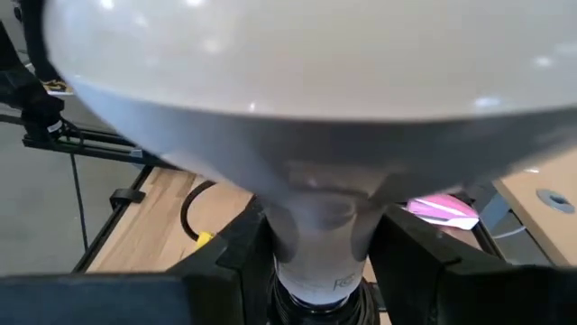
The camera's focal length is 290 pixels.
Subtracting the depth of pixel (227, 46) from that of pixel (534, 180) gives 656 mm.
Of pixel (512, 40) and pixel (572, 247), the one nearer the lens is pixel (512, 40).
The camera is separated from pixel (45, 301) by 34 mm.
Relative to the camera, pixel (168, 248) sits at a depth of 494 mm.
Looking through the camera, pixel (456, 17) is about 42 mm away.
The distance from pixel (512, 40) to pixel (45, 301) is 71 mm.
